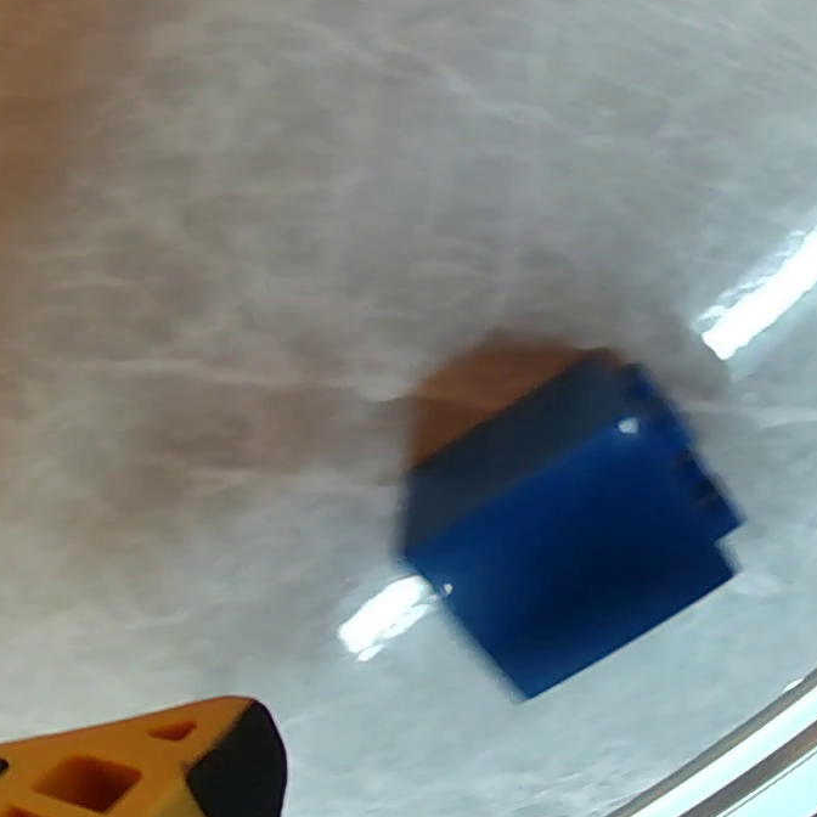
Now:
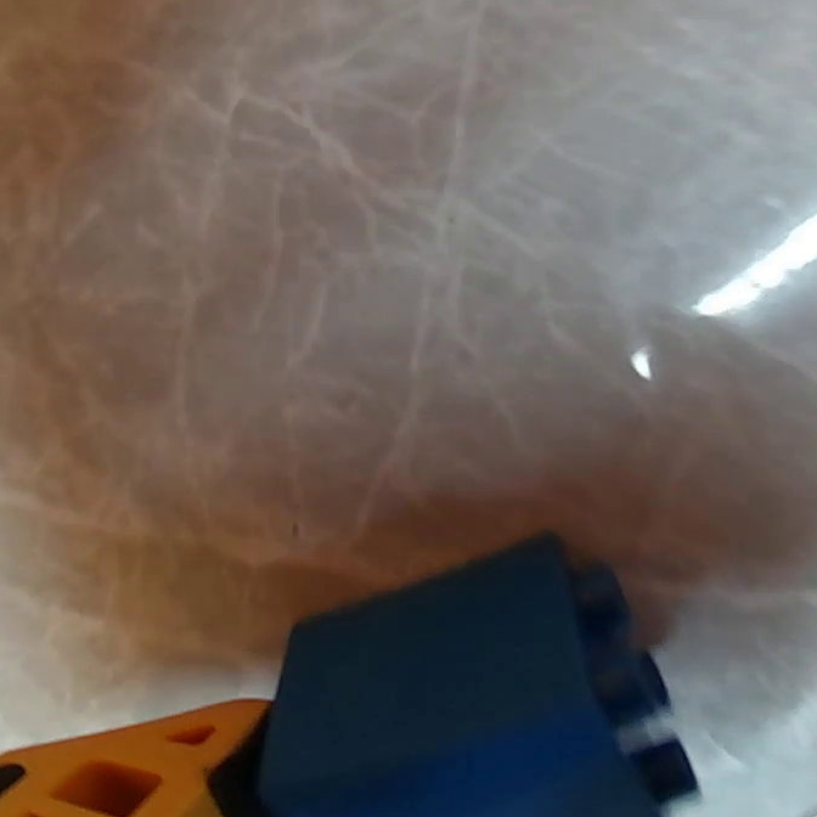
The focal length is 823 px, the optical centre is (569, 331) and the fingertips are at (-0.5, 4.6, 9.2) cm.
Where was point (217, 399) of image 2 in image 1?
[362, 263]
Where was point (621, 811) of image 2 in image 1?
[682, 554]
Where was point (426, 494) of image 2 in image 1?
[520, 329]
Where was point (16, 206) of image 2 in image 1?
[203, 127]
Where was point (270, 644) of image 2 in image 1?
[393, 476]
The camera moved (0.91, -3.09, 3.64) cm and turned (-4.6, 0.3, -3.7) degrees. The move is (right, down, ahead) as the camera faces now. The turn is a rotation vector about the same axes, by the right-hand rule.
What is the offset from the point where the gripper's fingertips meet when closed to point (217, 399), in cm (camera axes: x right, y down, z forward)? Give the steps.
In image 1: (362, 263)
Lens distortion: small
With the camera's turn undone = (362, 263) rotated by (4.6, -0.3, 3.7) degrees = (362, 182)
Shift in y = 182 - 399 = -217 px
Pixels from centre = 182 - 331 = -149 px
Depth = (focal length * move down - pixels from centre * move ahead) / shift = (823 * (-3.09) - (-149) * 3.64) / (-217) = (-2543.07 - (-542.36)) / (-217) = -2000.71 / (-217) = 9.2 cm
Right of the camera ≈ -4.3 cm
Down from the camera ≈ 0.8 cm
Offset = (right, down, depth) - fingertips = (-4.3, 0.8, 9.2) - (-0.5, 4.6, 9.2) = (-3.8, -3.8, 0.0) cm
Would closing now pinch that exact spot? no
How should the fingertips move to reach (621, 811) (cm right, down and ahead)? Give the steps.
In image 1: (682, 554)
Lens distortion: too large to triangulate
Depth ≈ 7.5 cm
Right of the camera ≈ 0.6 cm
Down from the camera ≈ 5.0 cm
Offset = (right, down, depth) - fingertips = (0.6, 5.0, 7.5) - (-0.5, 4.6, 9.2) = (1.1, 0.4, -1.7) cm
Would closing now pinch that exact spot? yes
